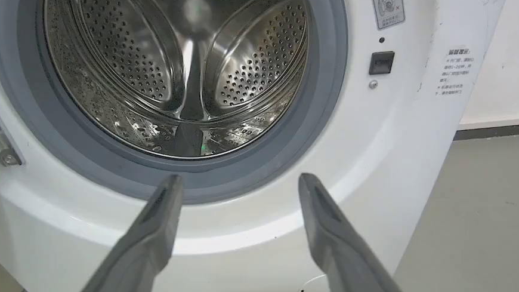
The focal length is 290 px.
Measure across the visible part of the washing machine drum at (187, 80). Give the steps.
Physical span ≈ 33.5 cm
Endpoints: (4, 80), (342, 80)
Span in the image = 342 − 4 = 338 px
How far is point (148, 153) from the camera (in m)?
0.440
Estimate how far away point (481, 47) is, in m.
0.267
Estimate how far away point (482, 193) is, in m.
0.790
